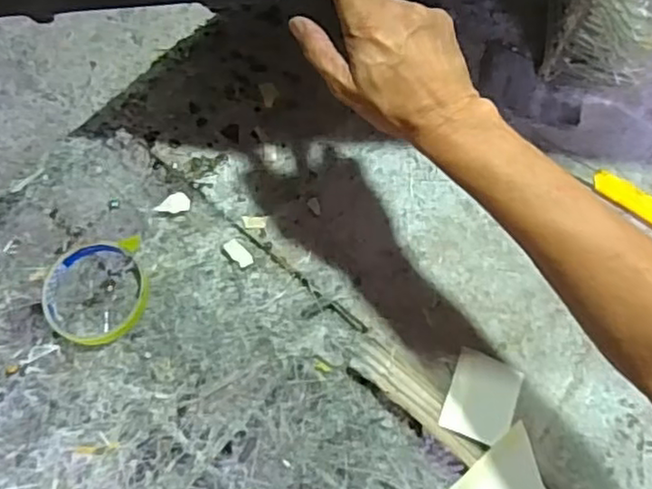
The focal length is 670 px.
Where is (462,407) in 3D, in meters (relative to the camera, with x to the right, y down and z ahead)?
(0.113, 0.127, 0.577)

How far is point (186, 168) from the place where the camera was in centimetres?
62.4

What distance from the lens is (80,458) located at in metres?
0.558

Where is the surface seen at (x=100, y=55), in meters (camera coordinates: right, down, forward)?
(-0.508, -0.433, 1.467)

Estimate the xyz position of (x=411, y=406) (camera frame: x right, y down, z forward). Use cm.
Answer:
(7.0, 12.5, 57.5)

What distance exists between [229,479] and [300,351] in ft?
0.362

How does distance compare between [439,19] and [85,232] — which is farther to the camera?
[85,232]

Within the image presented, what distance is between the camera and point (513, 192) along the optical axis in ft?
1.312

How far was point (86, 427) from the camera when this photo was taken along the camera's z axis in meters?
0.564

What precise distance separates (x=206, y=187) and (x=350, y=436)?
0.813 ft

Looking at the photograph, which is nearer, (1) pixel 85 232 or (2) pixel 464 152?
(2) pixel 464 152

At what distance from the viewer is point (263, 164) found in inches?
24.86

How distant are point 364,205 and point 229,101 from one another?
16.8 centimetres

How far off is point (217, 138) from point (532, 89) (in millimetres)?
332

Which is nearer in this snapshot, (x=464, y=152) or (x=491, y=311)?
(x=464, y=152)

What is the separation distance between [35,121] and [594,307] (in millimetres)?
1332

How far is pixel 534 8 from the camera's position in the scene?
28.15 inches

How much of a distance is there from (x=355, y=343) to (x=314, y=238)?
0.323ft

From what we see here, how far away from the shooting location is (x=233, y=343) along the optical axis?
1.946ft

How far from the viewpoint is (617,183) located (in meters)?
0.651

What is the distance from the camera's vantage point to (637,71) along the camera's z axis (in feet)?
1.777
